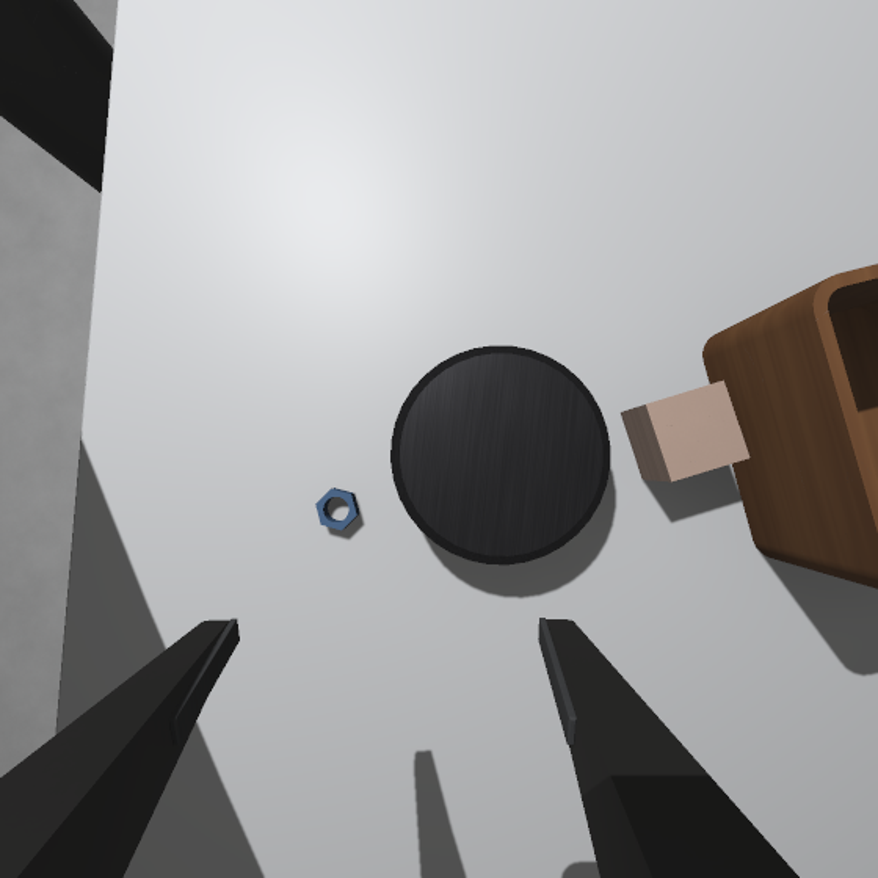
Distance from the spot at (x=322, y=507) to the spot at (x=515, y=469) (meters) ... 0.085
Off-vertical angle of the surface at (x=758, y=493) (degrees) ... 0
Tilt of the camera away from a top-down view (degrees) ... 3
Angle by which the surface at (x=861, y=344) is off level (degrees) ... 0
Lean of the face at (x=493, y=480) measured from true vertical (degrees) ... 90
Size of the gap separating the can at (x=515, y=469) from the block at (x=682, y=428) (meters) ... 0.017
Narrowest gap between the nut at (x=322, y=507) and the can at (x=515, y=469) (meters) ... 0.022
